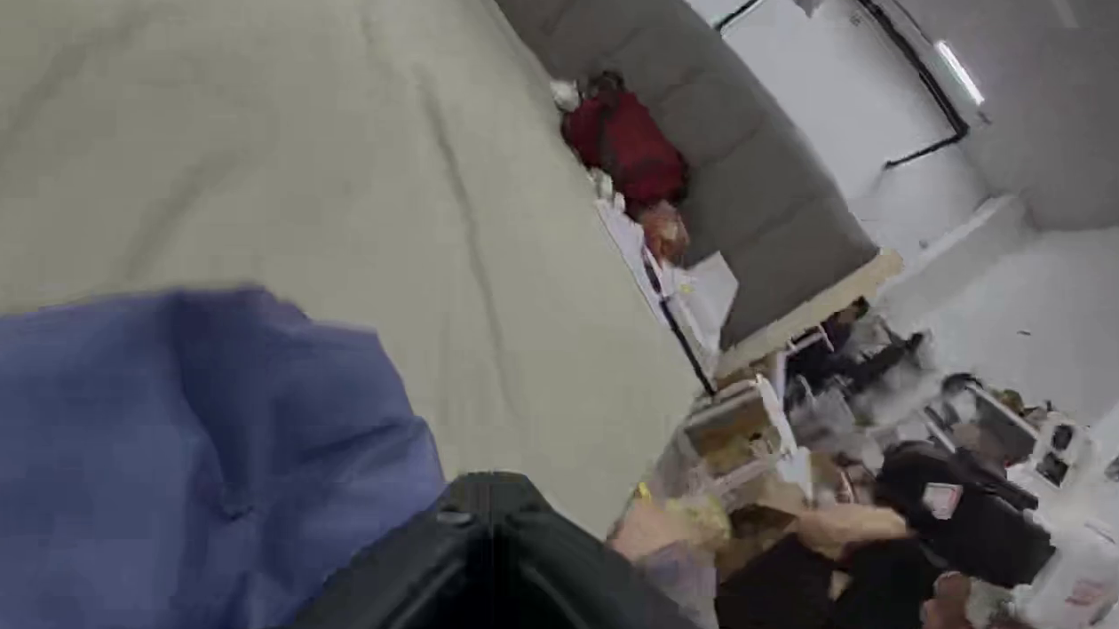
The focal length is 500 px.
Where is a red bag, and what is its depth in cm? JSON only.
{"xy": [614, 134], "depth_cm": 85.8}
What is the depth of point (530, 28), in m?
1.105
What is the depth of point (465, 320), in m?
0.306
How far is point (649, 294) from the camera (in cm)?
68.3
